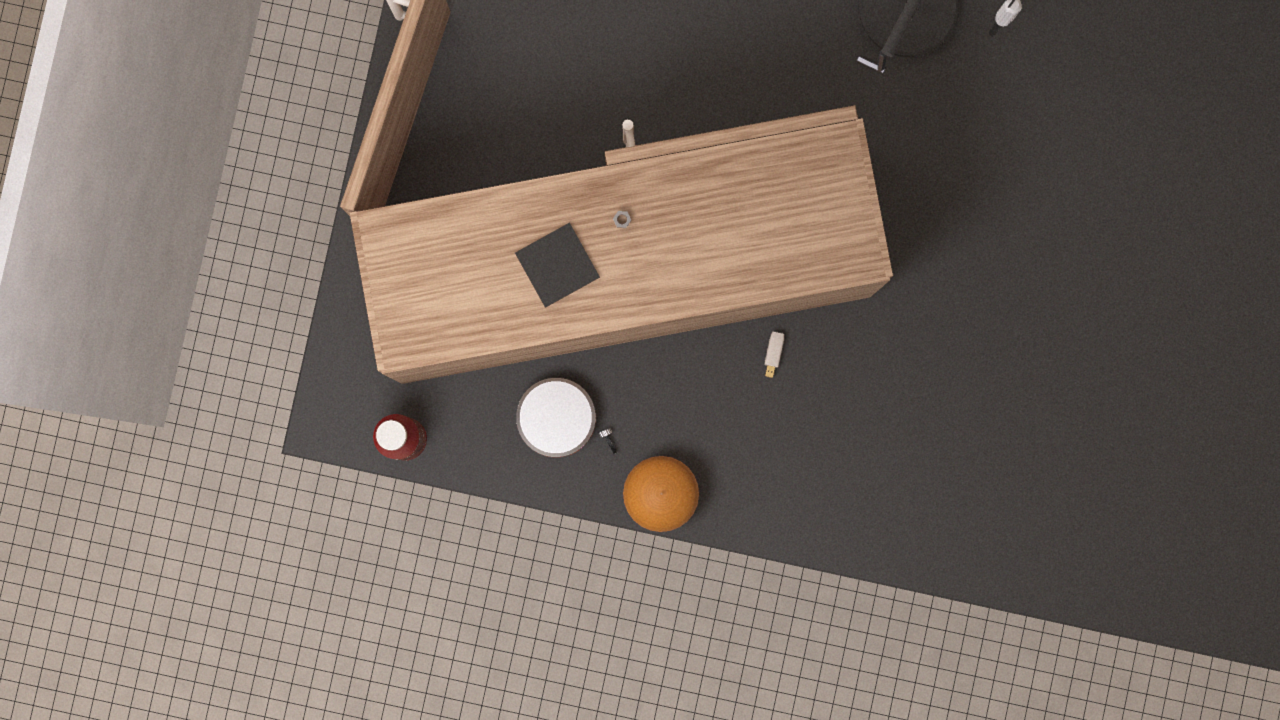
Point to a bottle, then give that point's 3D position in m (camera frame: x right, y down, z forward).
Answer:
[399, 437], at (-0.245, 0.079, 2.387)

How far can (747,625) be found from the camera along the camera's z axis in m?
3.34

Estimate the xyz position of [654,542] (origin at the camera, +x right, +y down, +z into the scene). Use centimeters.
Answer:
(2.1, 26.1, 334.3)

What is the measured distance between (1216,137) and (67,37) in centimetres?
123.7

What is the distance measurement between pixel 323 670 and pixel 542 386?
98.8 cm

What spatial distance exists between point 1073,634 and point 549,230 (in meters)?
1.33

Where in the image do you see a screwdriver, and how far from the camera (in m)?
(1005, 15), 2.379 m

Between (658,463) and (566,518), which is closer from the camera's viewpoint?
(658,463)

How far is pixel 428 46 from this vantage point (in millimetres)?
2483

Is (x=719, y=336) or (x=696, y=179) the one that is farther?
(x=719, y=336)

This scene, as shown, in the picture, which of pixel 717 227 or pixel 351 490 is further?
pixel 351 490

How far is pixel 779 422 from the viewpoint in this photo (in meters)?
2.54

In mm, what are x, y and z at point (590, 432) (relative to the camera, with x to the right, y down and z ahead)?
(-53, 78, 2503)

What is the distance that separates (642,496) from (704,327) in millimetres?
204

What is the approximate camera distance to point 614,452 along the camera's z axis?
2.52 metres

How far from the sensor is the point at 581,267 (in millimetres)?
2338

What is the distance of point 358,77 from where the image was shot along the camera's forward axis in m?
3.38

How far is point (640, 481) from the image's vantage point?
2.46 m

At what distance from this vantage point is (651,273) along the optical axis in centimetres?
234.2
